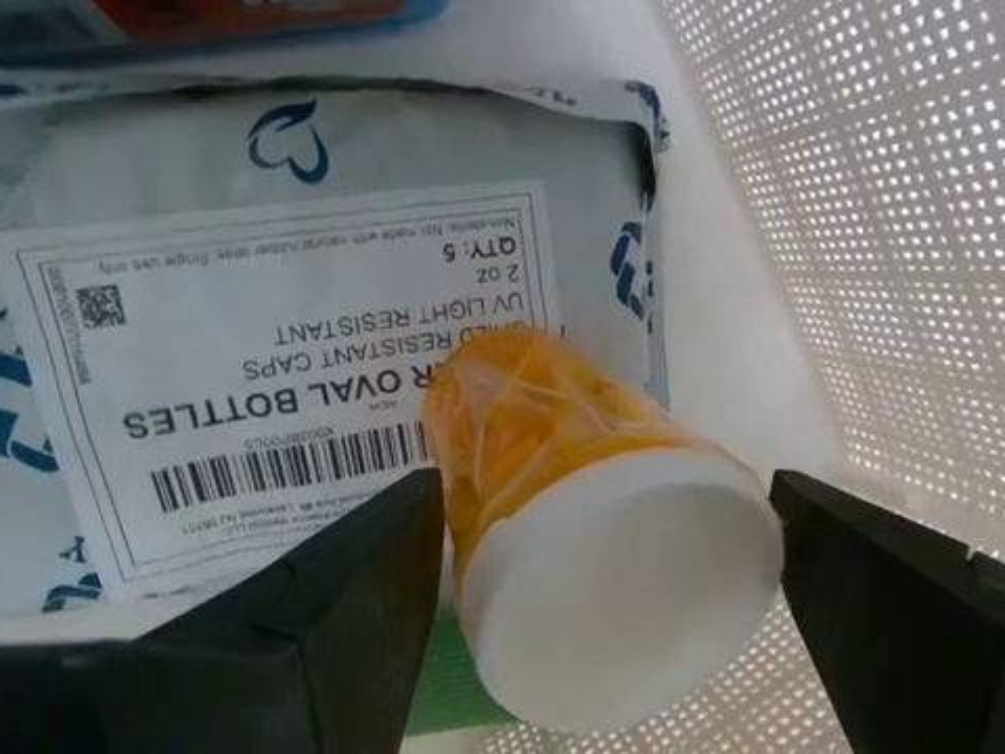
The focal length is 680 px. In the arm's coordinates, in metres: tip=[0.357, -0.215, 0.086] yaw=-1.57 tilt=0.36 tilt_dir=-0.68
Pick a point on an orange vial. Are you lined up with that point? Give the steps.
Orange vial: pixel (572, 493)
Spot straight below the gripper: (618, 492)
Offset right in the picture ≈ -0.013 m
Offset up in the picture ≈ 0.006 m
Picture right, in the arm's axes = (cos(yaw), sin(yaw)) = (cos(-1.57), sin(-1.57)) = (0.001, -1.000)
Picture up, in the arm's axes = (-sin(yaw), cos(yaw)) = (1.000, 0.001)
Move = offset right × picture right + offset up × picture up = -0.013 × (0.001, -1.000) + 0.006 × (1.000, 0.001) = (0.006, 0.013) m
Target = tip + move = (0.357, -0.215) + (0.006, 0.013) = (0.363, -0.202) m
Length of the move = √(0.006² + 0.013²) = 0.014 m
Lined up (within 0.02 m)? 0.014 < 0.02, so yes
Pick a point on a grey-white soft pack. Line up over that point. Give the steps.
Grey-white soft pack: pixel (229, 334)
Spot straight below the gripper: (618, 492)
Offset right in the picture ≈ -0.065 m
Offset up in the picture ≈ 0.025 m
Picture right, in the arm's axes = (cos(yaw), sin(yaw)) = (cos(-1.57), sin(-1.57)) = (0.001, -1.000)
Picture up, in the arm's axes = (-sin(yaw), cos(yaw)) = (1.000, 0.001)
Move = offset right × picture right + offset up × picture up = -0.065 × (0.001, -1.000) + 0.025 × (1.000, 0.001) = (0.025, 0.065) m
Target = tip + move = (0.357, -0.215) + (0.025, 0.065) = (0.382, -0.150) m
Length of the move = √(0.025² + 0.065²) = 0.070 m
Already lined up (within 0.02 m)? 0.070 ≥ 0.02, so no
